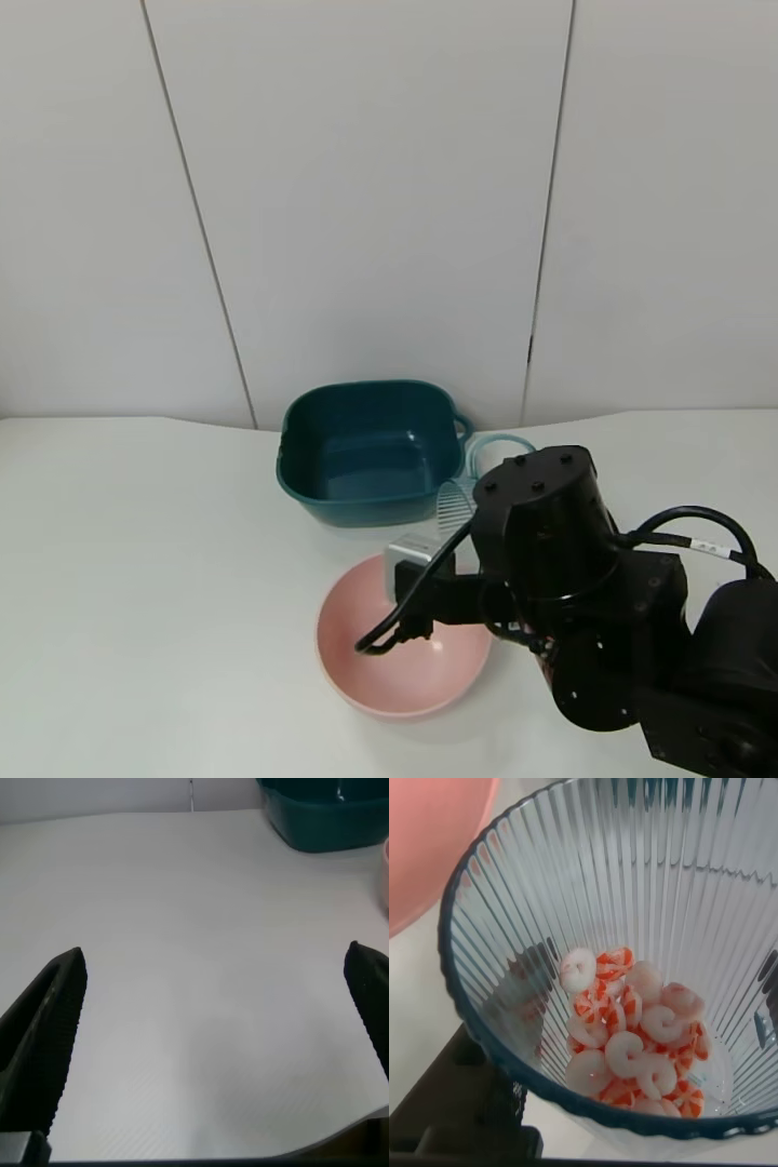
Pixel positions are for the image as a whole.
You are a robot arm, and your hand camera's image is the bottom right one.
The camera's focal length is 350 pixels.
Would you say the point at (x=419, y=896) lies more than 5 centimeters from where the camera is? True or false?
true
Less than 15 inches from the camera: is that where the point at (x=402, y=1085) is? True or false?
true
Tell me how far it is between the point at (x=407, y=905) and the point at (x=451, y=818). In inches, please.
approximately 1.3 inches
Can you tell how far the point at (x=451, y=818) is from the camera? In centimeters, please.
approximately 12.3 centimeters
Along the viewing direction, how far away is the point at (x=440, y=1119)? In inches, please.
approximately 2.8 inches
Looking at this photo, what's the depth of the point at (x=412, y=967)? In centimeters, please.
approximately 20.4 centimeters
